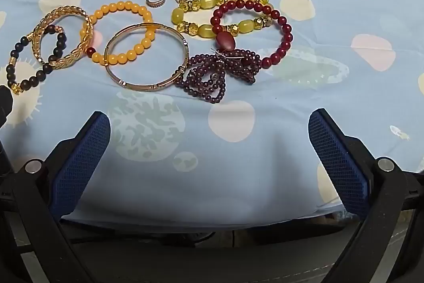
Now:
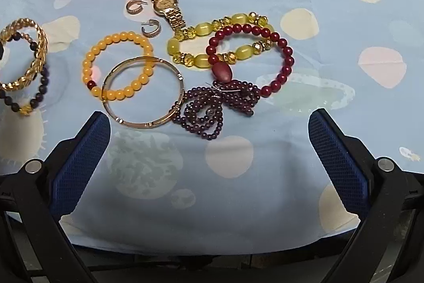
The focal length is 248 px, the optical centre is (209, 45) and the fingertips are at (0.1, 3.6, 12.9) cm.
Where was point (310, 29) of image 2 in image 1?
[307, 12]
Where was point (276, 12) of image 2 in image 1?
out of view
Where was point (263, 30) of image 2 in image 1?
[264, 7]
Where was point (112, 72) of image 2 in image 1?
[115, 37]
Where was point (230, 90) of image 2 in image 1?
[234, 57]
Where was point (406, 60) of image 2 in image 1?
[395, 49]
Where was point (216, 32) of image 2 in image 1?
[219, 6]
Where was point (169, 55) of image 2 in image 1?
[173, 24]
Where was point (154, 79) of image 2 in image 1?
[157, 45]
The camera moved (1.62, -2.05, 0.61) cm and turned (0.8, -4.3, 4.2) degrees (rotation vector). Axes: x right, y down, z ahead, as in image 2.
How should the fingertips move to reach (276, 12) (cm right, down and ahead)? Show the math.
In image 1: out of view, so can't triangulate
Estimated depth ≈ 21.3 cm
Right of the camera ≈ 5.9 cm
Down from the camera ≈ -2.9 cm
From the fingertips = (right, down, depth) - fingertips = (5.9, -2.9, 21.3) - (0.1, 3.6, 12.9) = (5.8, -6.5, 8.4) cm
Would closing now pinch that exact spot? no
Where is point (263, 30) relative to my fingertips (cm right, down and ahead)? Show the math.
In image 1: (264, 7)
Lens distortion: small
With the camera's turn undone = (264, 7) rotated by (-0.8, 4.3, -4.2) degrees = (281, 5)
Parallax in y = 5 - 30 = -25 px
Pixels from centre = 5 - 45 = -40 px
Depth = (focal length · move down - pixels from centre · move ahead) / parallax = (248 · (-2.05) - (-40) · 0.61) / (-25) = (-508.4 - (-24.4)) / (-25) = -484 / (-25) = 19.4 cm
Right of the camera = (x - centre x) · depth / focal length = (263 - 209) · 19.4 / 248 = 4.2 cm
Down from the camera = (y - centre y) · depth / focal length = (30 - 45) · 19.4 / 248 = -1.2 cm
From the fingertips = (right, down, depth) - fingertips = (4.2, -1.2, 19.4) - (0.1, 3.6, 12.9) = (4.1, -4.8, 6.5) cm
Would closing now pinch that exact spot? no
